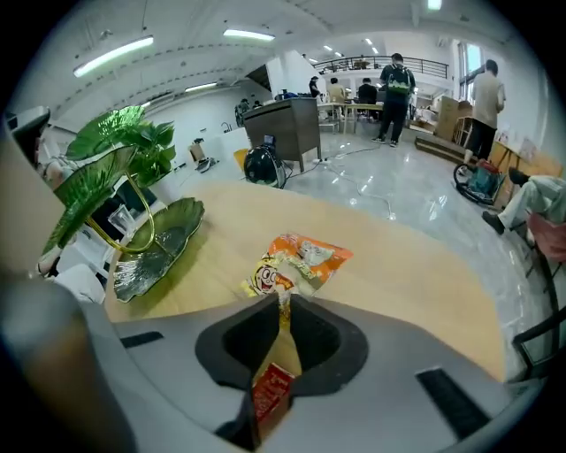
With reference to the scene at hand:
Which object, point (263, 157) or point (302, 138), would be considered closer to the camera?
point (263, 157)

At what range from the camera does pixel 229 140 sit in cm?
267.4

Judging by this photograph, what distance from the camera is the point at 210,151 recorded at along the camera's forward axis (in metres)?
3.048

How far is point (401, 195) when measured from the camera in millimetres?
894

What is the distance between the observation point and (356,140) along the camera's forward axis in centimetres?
230.0

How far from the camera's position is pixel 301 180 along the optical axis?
1.279 m

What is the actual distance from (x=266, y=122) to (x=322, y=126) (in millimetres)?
2805

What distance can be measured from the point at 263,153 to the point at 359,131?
3428mm

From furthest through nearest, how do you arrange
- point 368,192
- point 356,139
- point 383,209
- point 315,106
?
point 356,139
point 315,106
point 368,192
point 383,209

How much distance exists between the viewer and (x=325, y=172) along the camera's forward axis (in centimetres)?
134.2

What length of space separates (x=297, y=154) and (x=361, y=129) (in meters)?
3.014

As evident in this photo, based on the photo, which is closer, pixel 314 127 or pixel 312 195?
pixel 312 195

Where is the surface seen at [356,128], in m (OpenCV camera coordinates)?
(1.922, -2.643, 2.836)

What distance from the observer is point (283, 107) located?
3.347 feet

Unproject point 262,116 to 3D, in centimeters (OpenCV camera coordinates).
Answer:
(-24.9, -122.9, 121.6)

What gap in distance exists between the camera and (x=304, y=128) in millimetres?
1177

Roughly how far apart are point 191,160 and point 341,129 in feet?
17.363

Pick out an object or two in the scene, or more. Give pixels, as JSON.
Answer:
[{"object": "dish", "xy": [159, 238]}, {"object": "red stick packet", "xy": [271, 389]}]
